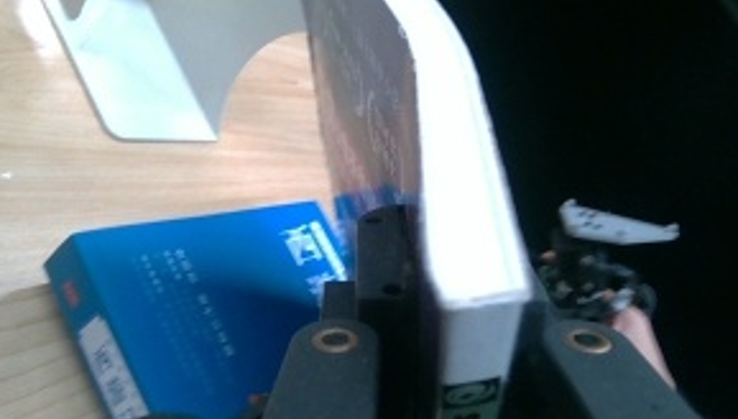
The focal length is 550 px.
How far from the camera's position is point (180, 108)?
38.1cm

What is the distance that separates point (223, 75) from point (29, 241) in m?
0.18

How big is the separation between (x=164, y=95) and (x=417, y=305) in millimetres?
346

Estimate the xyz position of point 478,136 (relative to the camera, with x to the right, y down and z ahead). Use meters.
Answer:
(0.015, -0.010, 0.076)

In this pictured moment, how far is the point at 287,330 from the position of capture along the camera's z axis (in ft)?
0.94

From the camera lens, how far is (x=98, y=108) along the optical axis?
1.065 ft

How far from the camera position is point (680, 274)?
1.07 meters

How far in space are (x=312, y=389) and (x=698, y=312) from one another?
120.6 centimetres

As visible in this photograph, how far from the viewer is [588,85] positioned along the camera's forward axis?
1.15 metres

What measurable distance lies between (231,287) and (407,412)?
0.670ft

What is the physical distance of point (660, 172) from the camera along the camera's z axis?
1080 mm

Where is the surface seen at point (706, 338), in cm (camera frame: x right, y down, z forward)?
(65.4, 25.0, 106.2)

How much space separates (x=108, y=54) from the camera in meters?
0.35

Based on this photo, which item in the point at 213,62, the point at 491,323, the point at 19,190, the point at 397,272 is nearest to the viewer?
the point at 491,323

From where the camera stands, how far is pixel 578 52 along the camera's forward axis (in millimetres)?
1157

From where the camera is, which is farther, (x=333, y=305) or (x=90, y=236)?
(x=90, y=236)

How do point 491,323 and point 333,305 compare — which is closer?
point 491,323
